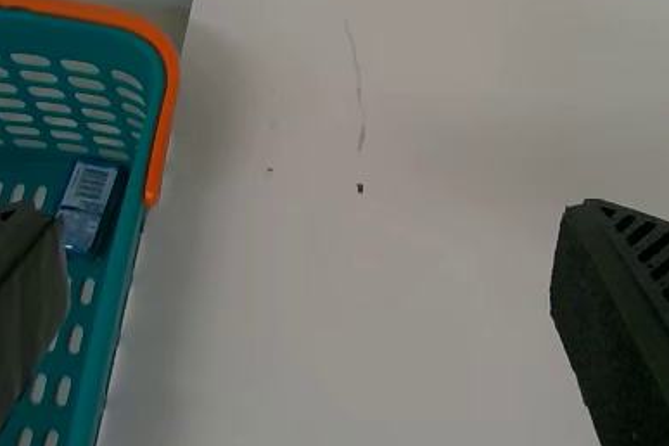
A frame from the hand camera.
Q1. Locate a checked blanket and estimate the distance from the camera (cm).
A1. not in view

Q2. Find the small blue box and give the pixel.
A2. (87, 204)

